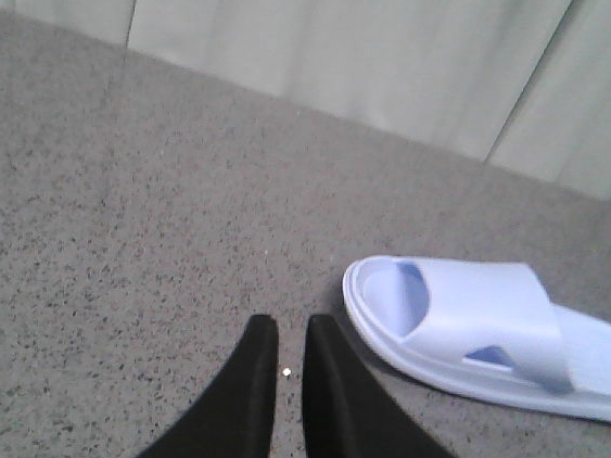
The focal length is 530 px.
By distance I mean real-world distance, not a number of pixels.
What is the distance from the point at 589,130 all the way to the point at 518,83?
0.374 feet

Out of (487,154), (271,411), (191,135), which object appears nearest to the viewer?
(271,411)

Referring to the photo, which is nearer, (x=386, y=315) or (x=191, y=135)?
(x=386, y=315)

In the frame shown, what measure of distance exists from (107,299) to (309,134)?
0.308m

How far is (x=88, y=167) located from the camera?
385mm

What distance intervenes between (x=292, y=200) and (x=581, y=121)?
38.8 cm

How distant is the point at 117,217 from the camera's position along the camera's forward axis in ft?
1.161

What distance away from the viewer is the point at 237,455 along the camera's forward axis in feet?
0.218

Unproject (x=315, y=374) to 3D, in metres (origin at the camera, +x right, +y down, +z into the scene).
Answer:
(0.002, 0.025, 0.095)

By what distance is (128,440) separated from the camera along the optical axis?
0.806 feet

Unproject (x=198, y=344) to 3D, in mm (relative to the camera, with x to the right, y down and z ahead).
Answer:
(-59, 63, 298)

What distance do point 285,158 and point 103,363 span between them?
10.66 inches

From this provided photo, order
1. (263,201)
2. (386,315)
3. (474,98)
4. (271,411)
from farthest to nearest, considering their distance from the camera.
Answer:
(474,98), (263,201), (386,315), (271,411)

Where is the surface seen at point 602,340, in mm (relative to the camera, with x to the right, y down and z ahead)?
(204, 76, 380)

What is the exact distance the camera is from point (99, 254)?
1.061 ft

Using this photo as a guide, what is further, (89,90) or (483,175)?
(483,175)

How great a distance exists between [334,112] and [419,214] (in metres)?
0.190

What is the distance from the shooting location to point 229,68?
0.587 m

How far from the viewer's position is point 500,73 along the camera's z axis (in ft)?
1.929

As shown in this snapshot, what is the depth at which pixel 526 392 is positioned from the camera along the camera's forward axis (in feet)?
1.086

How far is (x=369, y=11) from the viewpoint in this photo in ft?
1.825

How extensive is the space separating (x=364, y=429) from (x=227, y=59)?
0.557 m

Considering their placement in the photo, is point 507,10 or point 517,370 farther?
point 507,10
